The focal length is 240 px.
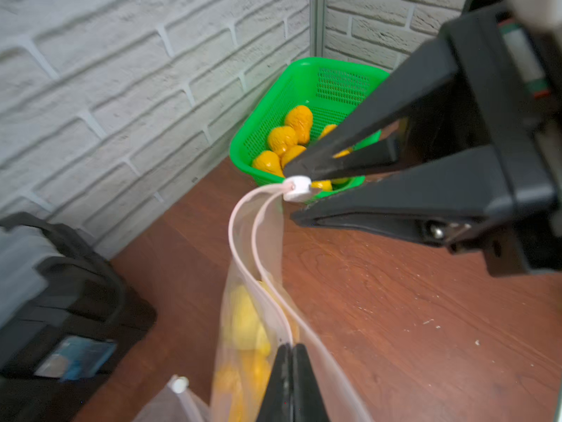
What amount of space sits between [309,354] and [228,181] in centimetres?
49.4

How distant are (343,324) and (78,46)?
0.563m

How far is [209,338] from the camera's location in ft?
1.299

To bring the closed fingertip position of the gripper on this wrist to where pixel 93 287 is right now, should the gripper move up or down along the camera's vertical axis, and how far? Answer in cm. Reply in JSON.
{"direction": "down", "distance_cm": 3.9}

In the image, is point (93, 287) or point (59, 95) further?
point (59, 95)

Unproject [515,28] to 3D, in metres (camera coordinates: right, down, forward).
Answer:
(0.074, -0.054, 0.071)

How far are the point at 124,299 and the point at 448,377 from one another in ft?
1.568

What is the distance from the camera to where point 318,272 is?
0.425m

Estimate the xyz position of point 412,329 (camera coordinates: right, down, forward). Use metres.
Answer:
(0.211, 0.177, 0.361)

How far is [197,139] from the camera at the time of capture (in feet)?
1.913

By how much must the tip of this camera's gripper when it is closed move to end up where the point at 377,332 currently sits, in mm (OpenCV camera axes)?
(149, 130, 271)

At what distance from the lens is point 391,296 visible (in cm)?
38.9

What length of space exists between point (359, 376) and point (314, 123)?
20.37 inches

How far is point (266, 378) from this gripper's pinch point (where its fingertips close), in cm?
9.5

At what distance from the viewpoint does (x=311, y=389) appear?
0.215ft

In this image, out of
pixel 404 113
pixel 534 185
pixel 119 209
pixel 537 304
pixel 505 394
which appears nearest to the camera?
pixel 534 185

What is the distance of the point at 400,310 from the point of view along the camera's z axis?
1.235 feet

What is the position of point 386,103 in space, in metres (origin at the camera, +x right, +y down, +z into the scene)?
(0.041, -0.039, 0.090)

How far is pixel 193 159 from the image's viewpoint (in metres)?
0.602

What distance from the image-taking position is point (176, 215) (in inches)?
20.71

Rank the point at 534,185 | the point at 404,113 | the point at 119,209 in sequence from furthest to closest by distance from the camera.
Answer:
the point at 119,209
the point at 404,113
the point at 534,185

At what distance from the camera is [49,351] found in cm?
27.5

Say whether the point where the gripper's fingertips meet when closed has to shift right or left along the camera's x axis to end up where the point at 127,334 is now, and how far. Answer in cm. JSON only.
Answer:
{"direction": "left", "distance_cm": 23.7}

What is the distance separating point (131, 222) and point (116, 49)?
324 mm

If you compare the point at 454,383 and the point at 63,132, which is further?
the point at 63,132

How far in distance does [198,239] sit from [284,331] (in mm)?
429

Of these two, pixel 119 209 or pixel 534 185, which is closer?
pixel 534 185
